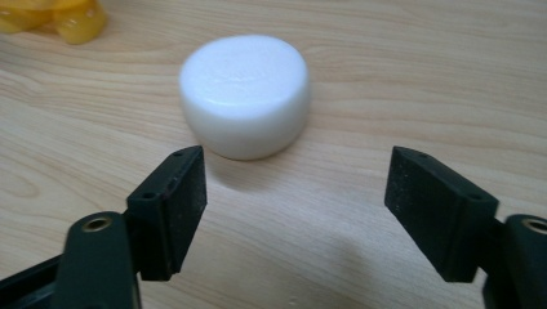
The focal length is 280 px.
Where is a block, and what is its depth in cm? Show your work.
Position in the image: (245, 93)
Opposite edges: (182, 104), (310, 90)
Apparent span = sqrt((310 - 182)^2 + (104 - 90)^2) = 129 px
Actual span ≈ 6.1 cm
Distance from the camera = focal length * actual span / apparent span = 280 * 6.1 / 129 = 13.2 cm
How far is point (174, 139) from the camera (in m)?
0.157
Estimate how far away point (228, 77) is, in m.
0.130
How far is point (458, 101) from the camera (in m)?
0.170
